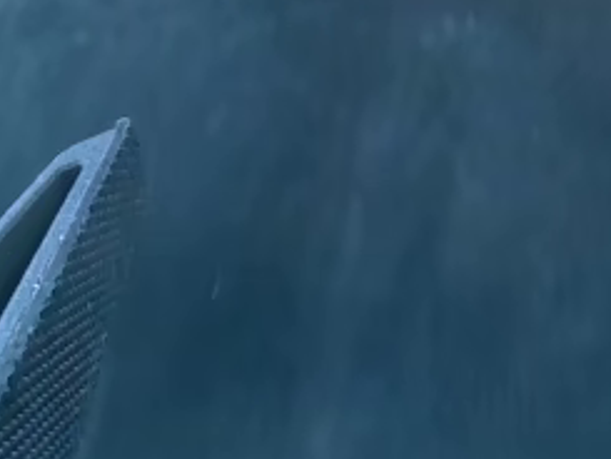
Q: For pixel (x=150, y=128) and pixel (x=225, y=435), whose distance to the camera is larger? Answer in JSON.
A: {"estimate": "pixel (x=150, y=128)"}
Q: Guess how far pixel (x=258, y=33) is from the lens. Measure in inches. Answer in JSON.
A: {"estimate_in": 15.9}
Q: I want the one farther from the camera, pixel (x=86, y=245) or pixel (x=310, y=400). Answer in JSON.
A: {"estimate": "pixel (x=310, y=400)"}
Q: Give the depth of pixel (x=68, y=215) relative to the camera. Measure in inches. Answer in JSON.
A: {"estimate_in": 4.4}
